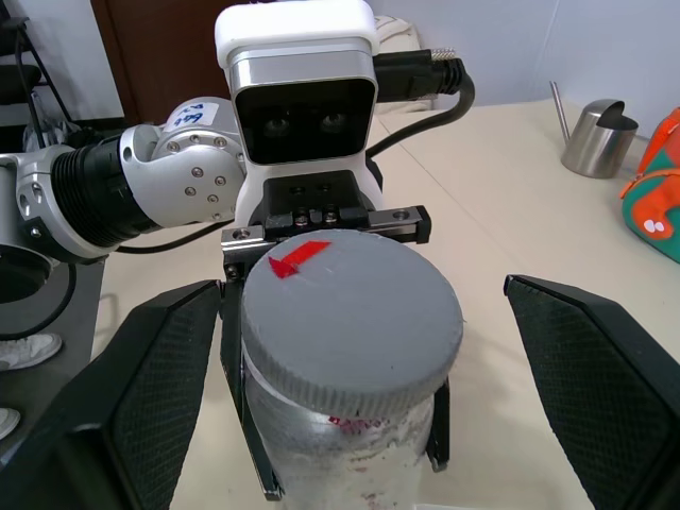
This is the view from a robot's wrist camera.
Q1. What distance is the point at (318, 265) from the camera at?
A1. 9 centimeters

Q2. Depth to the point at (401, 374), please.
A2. 8 centimeters

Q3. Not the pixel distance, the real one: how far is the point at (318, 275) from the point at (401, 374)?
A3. 3 centimeters

